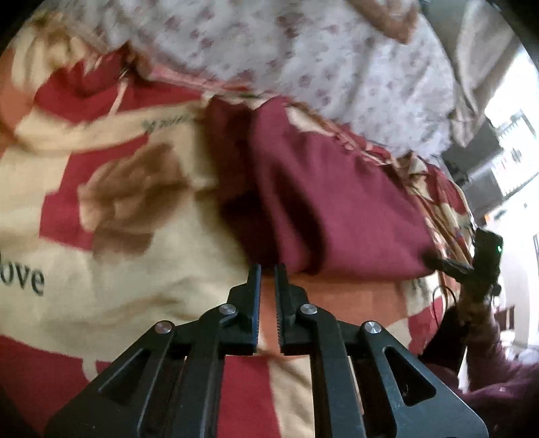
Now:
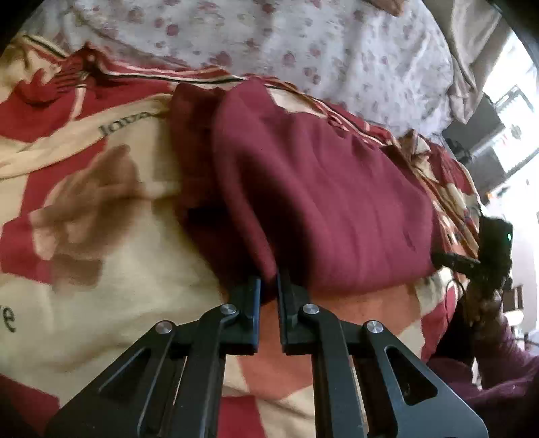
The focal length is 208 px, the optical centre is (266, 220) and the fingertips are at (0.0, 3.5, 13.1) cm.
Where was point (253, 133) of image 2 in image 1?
[277, 147]
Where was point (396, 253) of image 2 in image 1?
[392, 257]
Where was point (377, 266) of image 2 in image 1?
[376, 267]
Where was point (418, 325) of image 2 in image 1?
[405, 323]
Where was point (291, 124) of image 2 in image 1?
[304, 141]
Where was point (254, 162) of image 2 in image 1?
[279, 171]
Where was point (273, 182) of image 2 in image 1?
[294, 189]
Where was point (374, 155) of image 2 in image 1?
[374, 172]
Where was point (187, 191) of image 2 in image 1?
[224, 187]
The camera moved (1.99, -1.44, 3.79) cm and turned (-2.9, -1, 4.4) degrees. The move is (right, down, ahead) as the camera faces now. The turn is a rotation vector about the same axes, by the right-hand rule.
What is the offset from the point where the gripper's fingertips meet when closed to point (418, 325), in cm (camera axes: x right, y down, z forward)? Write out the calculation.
In image 1: (405, 323)
Lens distortion: too large to triangulate
Depth ≈ 19.4 cm
Right of the camera ≈ 20.1 cm
Down from the camera ≈ 13.9 cm
From the fingertips = (right, down, depth) − fingertips = (20.1, 13.9, 19.4) − (0.0, 3.5, 13.1) = (20.1, 10.4, 6.3) cm
Between the fingers? no
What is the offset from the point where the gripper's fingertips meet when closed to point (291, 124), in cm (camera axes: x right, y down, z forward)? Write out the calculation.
In image 1: (304, 141)
Lens distortion: too large to triangulate
Depth ≈ 18.5 cm
Right of the camera ≈ 2.4 cm
Down from the camera ≈ -9.4 cm
From the fingertips = (right, down, depth) − fingertips = (2.4, -9.4, 18.5) − (0.0, 3.5, 13.1) = (2.4, -12.9, 5.4) cm
Between the fingers? no
